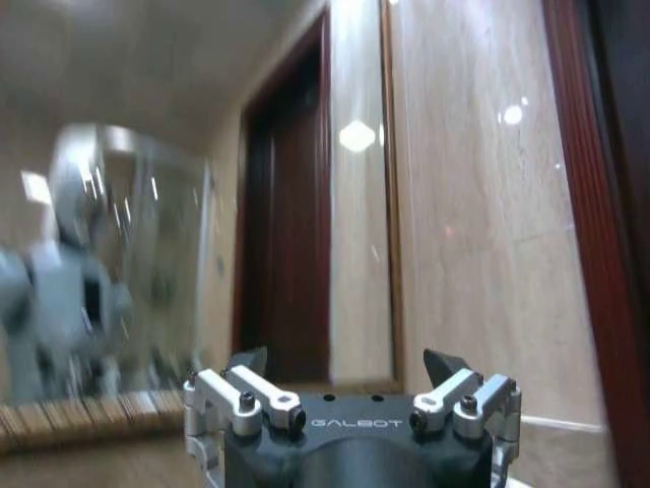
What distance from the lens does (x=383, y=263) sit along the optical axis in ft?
3.12

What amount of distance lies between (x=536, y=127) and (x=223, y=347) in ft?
4.23

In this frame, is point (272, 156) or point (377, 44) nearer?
point (377, 44)

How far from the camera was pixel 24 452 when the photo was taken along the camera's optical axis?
0.37 metres

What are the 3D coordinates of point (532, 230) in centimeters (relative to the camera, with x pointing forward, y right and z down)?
(71.3, 43.5, -3.0)

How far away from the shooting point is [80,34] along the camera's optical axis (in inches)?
60.11

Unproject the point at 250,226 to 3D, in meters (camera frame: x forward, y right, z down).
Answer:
(1.468, -0.360, -0.075)

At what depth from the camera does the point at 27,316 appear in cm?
89.7

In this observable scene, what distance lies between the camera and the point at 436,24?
93.7cm

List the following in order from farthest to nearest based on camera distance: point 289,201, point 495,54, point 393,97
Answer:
1. point 289,201
2. point 393,97
3. point 495,54

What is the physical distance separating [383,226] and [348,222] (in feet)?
0.38

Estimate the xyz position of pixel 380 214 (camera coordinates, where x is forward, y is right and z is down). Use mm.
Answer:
(987, 146, -78)

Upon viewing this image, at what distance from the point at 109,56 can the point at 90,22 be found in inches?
4.91

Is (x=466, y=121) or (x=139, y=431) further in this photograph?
(x=466, y=121)

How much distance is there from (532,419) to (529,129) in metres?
0.46

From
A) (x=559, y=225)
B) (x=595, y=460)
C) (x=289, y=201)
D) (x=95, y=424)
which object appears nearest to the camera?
(x=95, y=424)

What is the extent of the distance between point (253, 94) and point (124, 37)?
620 mm

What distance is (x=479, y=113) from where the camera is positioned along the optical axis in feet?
2.71

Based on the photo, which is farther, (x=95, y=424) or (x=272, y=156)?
(x=272, y=156)

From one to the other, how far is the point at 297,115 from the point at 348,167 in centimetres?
41.7

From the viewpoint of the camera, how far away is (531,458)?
0.64 metres

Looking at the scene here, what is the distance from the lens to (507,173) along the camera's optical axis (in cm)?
76.4

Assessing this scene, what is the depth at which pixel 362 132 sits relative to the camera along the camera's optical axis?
1052mm
